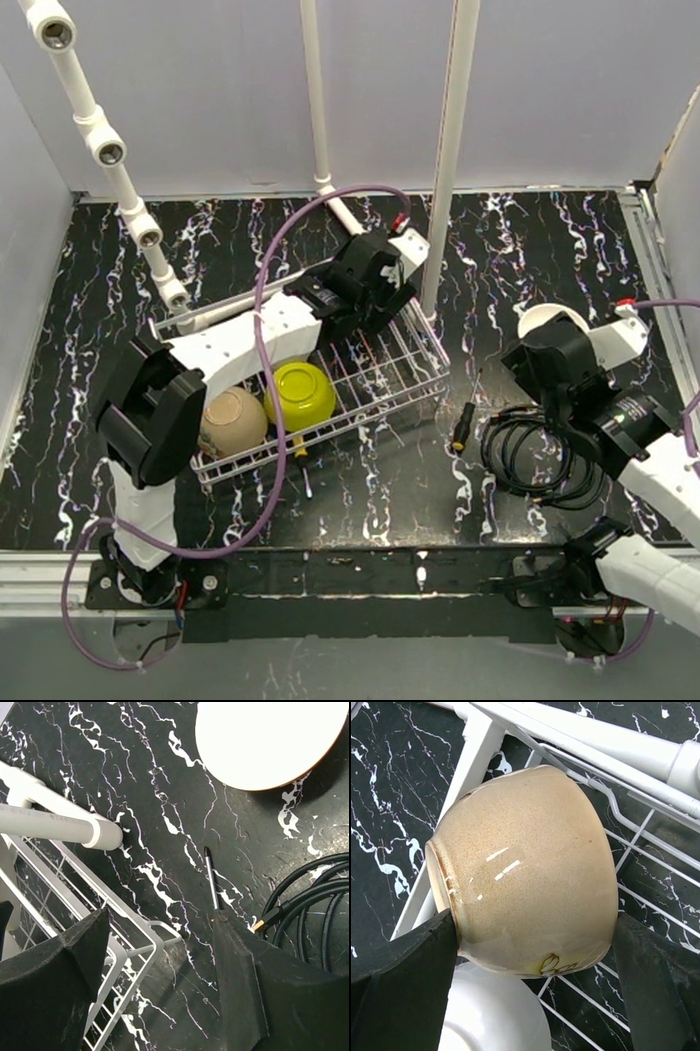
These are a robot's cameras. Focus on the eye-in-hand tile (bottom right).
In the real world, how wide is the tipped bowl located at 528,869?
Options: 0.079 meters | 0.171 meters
0.079 meters
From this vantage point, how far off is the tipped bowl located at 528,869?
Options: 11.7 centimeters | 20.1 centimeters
11.7 centimeters
